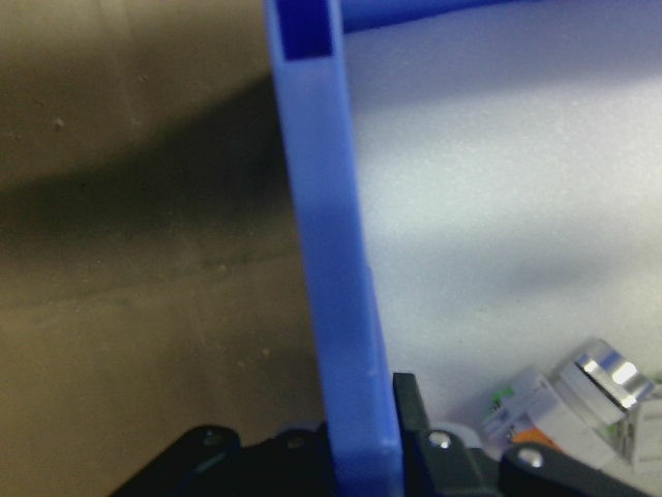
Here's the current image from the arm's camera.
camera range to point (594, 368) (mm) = 177
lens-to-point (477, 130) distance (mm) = 171
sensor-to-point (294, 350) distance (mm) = 209
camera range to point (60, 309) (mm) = 187
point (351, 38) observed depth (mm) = 163
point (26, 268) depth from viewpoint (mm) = 181
